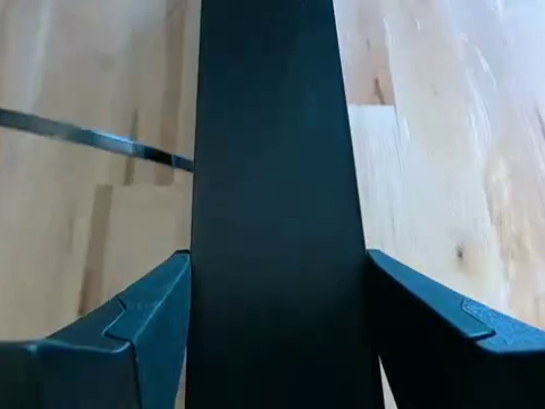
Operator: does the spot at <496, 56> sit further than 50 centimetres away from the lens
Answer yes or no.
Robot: no
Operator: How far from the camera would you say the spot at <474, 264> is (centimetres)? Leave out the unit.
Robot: 19.9
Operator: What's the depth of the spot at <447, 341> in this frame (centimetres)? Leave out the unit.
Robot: 6.8
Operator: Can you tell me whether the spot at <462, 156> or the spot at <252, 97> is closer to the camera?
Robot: spot at <252, 97>
